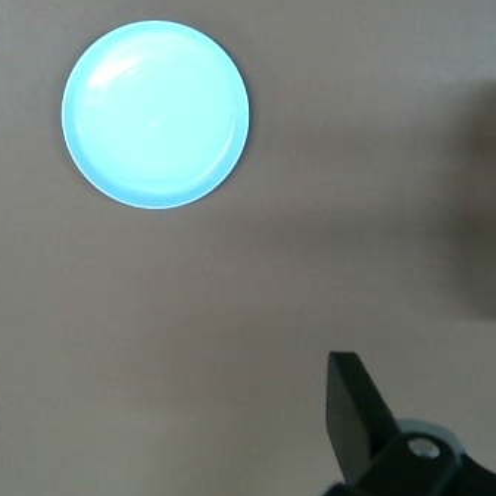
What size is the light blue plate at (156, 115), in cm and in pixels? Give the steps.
Real size ≈ 18.7 cm
Opposite edges: (155, 21), (155, 209)
Size in pixels = 209 − 21 = 188 px
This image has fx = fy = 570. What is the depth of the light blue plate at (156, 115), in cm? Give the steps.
Distance = focal length × real size / size in pixels = 570 × 18.7 / 188 = 56.7 cm
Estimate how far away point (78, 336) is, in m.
0.613
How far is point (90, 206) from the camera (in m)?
0.594
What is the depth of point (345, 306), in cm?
61.0
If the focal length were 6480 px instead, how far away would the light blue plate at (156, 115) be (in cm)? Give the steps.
Distance = focal length × real size / size in pixels = 6480 × 18.7 / 188 = 644.6 cm
